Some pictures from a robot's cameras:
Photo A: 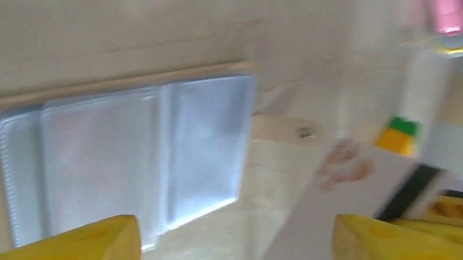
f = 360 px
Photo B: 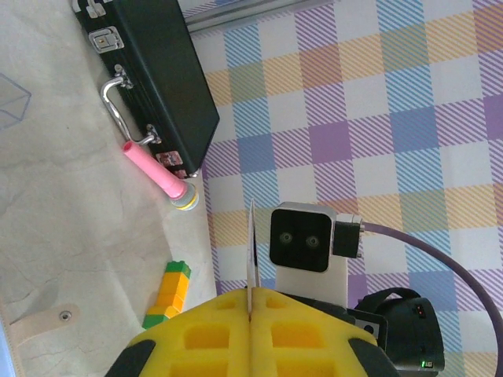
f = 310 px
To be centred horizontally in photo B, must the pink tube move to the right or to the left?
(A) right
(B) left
A
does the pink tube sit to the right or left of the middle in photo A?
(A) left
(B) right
B
